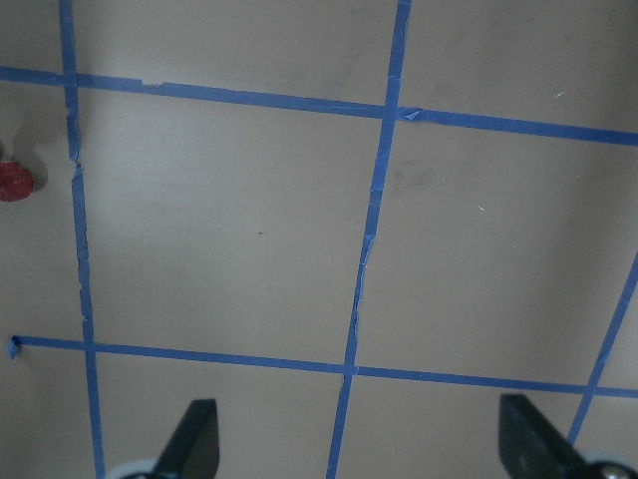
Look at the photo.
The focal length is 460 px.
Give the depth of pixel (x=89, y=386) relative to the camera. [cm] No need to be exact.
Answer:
45 cm.
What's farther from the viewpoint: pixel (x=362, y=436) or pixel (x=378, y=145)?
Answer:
Pixel (x=362, y=436).
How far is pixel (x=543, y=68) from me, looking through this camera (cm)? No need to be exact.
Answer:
34 cm.
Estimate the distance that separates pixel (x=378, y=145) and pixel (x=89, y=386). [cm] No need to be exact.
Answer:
35 cm.
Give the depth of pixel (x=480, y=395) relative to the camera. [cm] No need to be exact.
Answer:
45 cm.
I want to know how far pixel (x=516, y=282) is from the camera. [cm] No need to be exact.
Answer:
41 cm.
